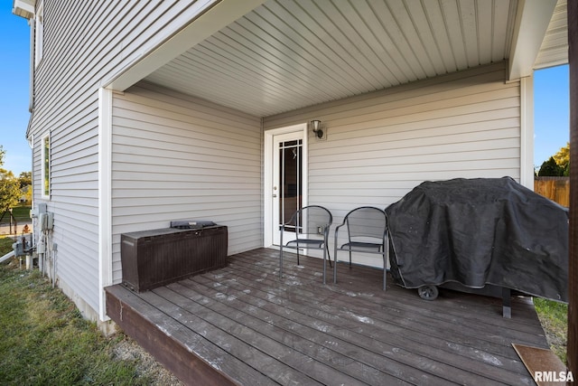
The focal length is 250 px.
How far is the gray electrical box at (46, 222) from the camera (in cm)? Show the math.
Opposite edges: (46, 212), (46, 231)
Actual span ≈ 32.9 cm
Span in pixels = 231 − 212 = 19 px
Depth = focal length × actual span / span in pixels = 250 × 32.9 / 19 = 432.9 cm
